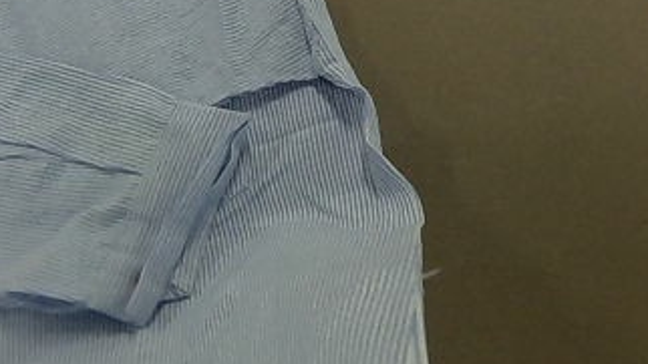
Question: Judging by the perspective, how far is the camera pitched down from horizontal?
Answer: Roughly 70°.

